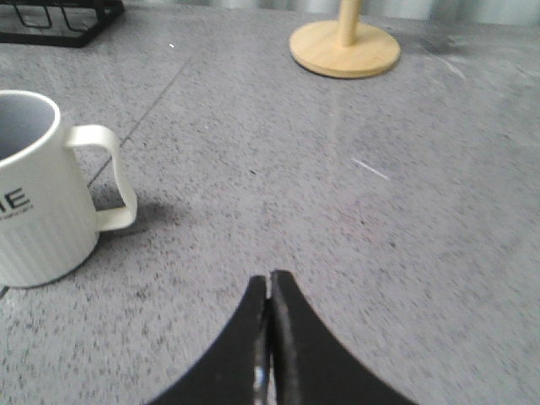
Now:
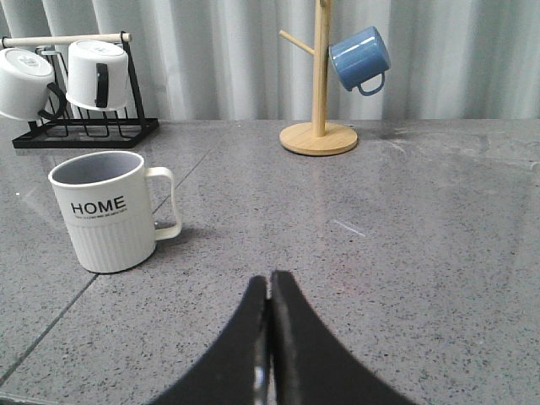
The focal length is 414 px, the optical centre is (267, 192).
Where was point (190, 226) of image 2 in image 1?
[153, 199]
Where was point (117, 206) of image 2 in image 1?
[14, 205]
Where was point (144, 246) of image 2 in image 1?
[76, 247]
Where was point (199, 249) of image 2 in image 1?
[164, 246]
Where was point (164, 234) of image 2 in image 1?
[110, 220]
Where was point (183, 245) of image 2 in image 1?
[140, 235]
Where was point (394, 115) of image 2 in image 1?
[445, 12]
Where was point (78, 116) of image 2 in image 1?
out of view
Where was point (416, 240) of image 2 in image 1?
[491, 249]
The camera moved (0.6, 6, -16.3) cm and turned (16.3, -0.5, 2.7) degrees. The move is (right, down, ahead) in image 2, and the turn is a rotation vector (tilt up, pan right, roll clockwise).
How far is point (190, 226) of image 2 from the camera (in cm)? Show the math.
Match in image 1: (153, 199)
Lens distortion: small
Corrected for the turn = (153, 199) rotated by (-16.3, 0.5, -2.7) degrees = (155, 326)
Shift in y = 326 - 226 = 100 px
Pixels from centre = 326 - 192 = 134 px
Depth = (focal length * move down - pixels from centre * move ahead) / shift = (414 * 6 - 134 * (-16.3)) / 100 = (2484 - (-2184.2)) / 100 = 4668.2 / 100 = 46.7 cm
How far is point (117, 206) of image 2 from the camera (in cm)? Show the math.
Match in image 1: (14, 205)
Lens distortion: small
Corrected for the turn = (14, 205) rotated by (-16.3, 0.5, -2.7) degrees = (9, 340)
Shift in y = 340 - 206 = 134 px
Pixels from centre = 340 - 192 = 148 px
Depth = (focal length * move down - pixels from centre * move ahead) / shift = (414 * 6 - 148 * (-16.3)) / 134 = (2484 - (-2412.4)) / 134 = 4896.4 / 134 = 36.5 cm
